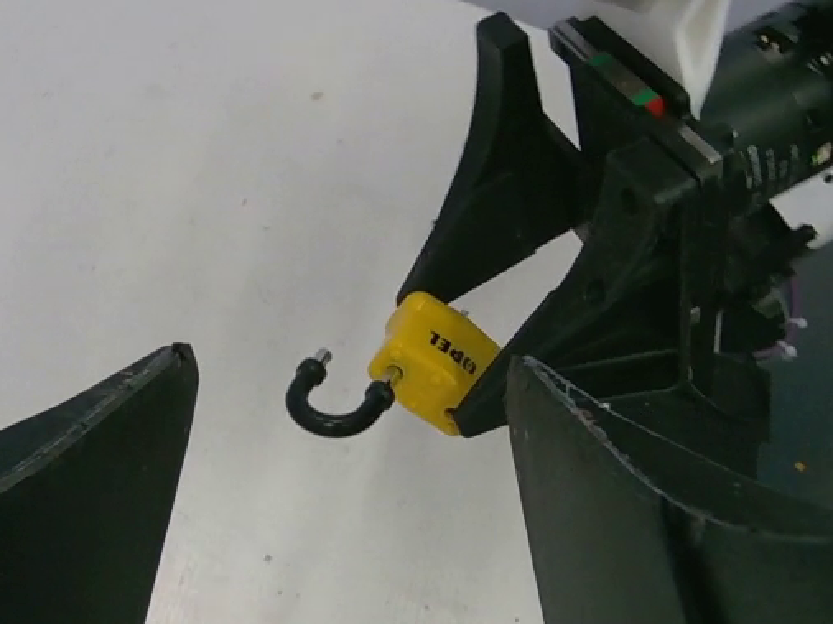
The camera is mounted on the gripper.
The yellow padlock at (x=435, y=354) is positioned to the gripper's right.
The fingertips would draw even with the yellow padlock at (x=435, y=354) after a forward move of 66 millimetres.
